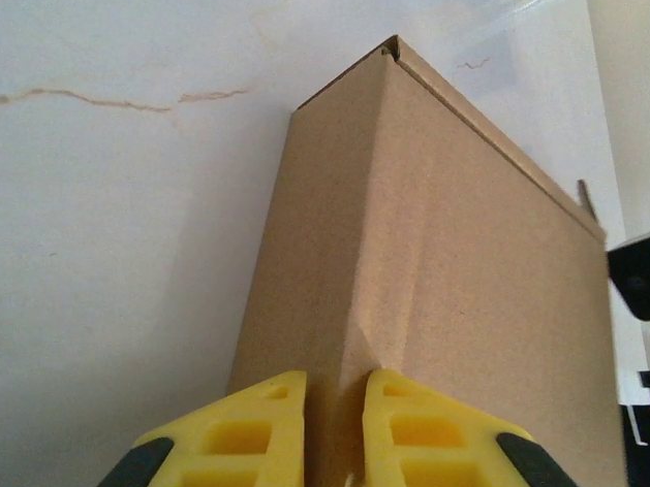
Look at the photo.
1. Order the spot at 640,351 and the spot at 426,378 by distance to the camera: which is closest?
spot at 426,378
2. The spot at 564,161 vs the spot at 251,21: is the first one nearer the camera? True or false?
False.
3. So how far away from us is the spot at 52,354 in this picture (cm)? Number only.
9.0
